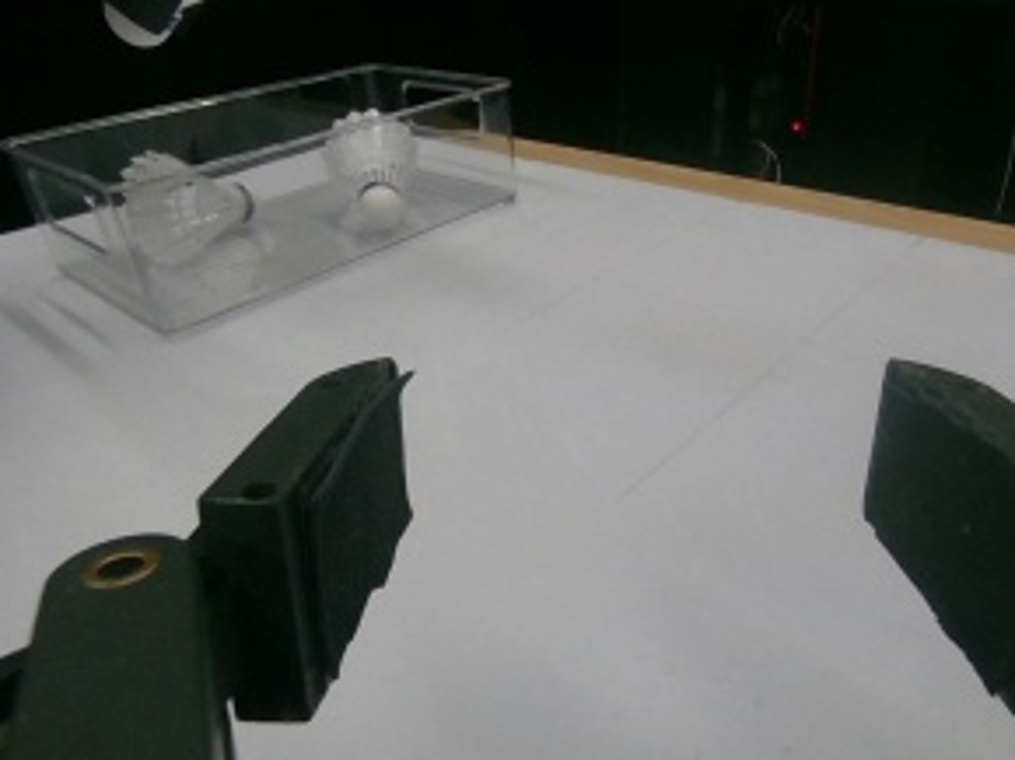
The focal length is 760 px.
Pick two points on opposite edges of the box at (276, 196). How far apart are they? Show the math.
Physical span ≈ 27.1 cm
Edges: (50, 243), (513, 147)
Span in the image = √((513 − 50)² + (243 − 147)²) = 473 px
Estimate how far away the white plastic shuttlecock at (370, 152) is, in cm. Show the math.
Physical span ≈ 6.4 cm
Edges: (351, 113), (401, 214)
Span in the image = √((401 − 351)² + (214 − 113)²) = 113 px
Depth = focal length × physical span ÷ span in the image = 760 × 6.4 ÷ 113 = 43.0 cm
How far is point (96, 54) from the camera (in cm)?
74.6
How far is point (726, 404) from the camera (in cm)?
29.8
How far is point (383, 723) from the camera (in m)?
0.189
